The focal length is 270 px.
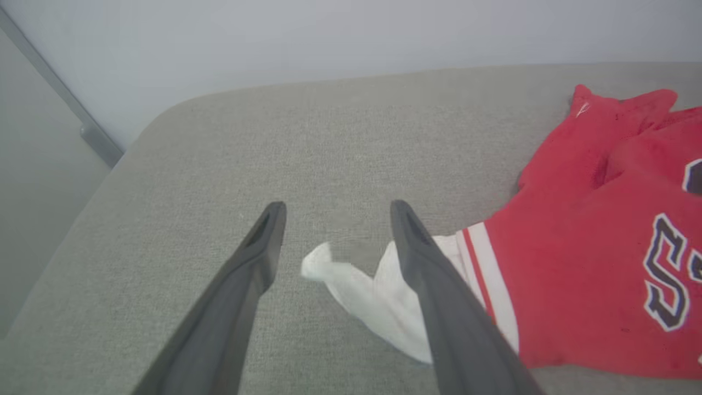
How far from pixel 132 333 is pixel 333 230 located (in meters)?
0.16

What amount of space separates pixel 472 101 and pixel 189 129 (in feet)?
1.19

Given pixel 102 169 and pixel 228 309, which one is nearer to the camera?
pixel 228 309

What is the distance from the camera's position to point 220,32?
0.51m

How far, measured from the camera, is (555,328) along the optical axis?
14.0 centimetres

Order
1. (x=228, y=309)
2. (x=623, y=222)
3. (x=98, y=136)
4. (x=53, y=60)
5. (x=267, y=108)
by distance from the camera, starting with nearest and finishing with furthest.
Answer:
(x=228, y=309) < (x=623, y=222) < (x=267, y=108) < (x=53, y=60) < (x=98, y=136)

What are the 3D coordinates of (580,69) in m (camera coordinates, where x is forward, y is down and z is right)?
(0.374, -0.173, 0.337)

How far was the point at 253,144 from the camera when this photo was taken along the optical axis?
30.8cm

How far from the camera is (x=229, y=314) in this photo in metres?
0.06

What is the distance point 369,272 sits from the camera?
19.5cm

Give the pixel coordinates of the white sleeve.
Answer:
(357, 291)

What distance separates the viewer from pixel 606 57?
0.54 meters

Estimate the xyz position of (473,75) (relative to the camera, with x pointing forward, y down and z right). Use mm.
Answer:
(376, -160, 176)

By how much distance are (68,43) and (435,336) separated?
803mm

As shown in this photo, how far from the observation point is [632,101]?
0.902 ft

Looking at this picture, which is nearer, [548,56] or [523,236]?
[523,236]

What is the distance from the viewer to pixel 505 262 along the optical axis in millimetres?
159

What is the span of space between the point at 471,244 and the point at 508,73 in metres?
0.32
